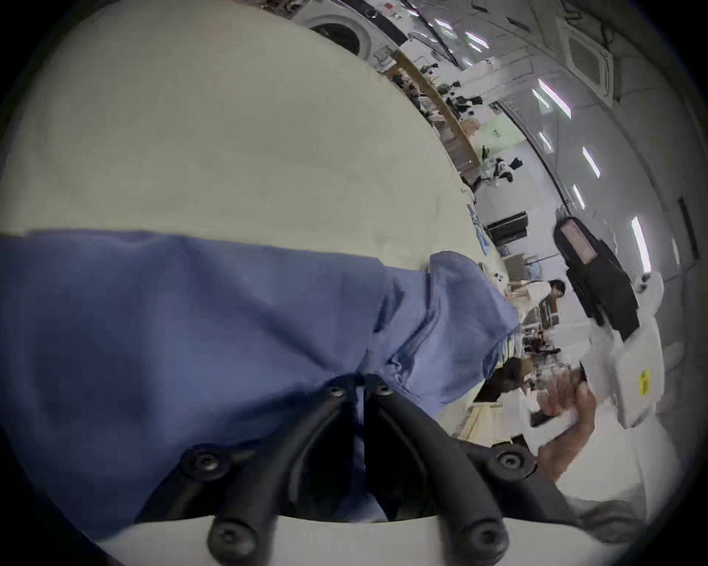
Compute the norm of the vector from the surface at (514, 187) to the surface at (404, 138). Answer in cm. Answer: 498 cm.
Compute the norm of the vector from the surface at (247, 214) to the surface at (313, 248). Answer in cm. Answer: 4 cm.
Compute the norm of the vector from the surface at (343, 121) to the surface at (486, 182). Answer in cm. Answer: 421 cm.
